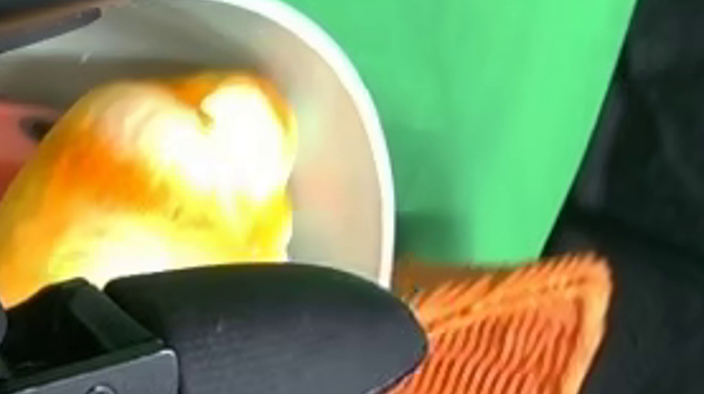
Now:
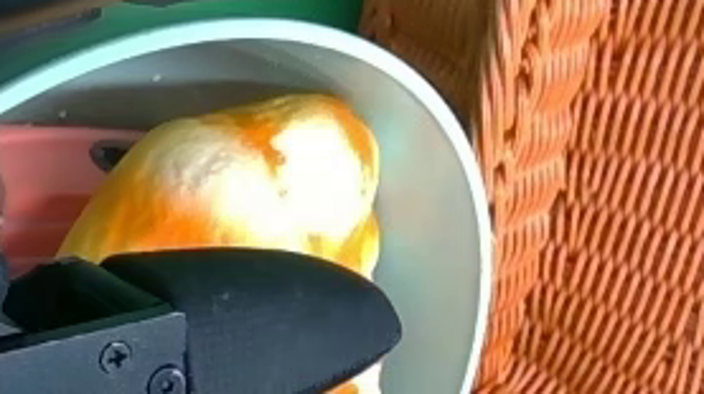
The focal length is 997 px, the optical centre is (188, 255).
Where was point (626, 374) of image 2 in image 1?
out of view
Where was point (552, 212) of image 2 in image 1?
out of view
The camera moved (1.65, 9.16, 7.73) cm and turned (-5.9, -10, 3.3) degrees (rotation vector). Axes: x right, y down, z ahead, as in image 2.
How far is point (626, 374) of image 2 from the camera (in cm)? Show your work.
Same point in image 1: out of view, so can't triangulate
Estimated depth ≈ 41.9 cm
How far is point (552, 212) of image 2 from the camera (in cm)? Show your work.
Same point in image 1: out of view, so can't triangulate
Estimated depth ≈ 41.9 cm
